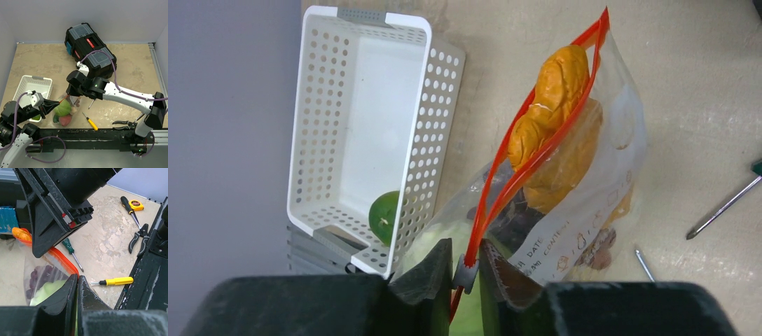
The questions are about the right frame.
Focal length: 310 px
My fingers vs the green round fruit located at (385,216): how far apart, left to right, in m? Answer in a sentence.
The side-to-side move that centers the gripper on the green round fruit located at (385,216) is 0.102 meters left.

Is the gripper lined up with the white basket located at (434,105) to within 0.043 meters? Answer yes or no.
no

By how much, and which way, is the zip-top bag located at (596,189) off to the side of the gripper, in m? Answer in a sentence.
With respect to the gripper tips, the lateral displacement of the zip-top bag located at (596,189) is 0.076 meters right.

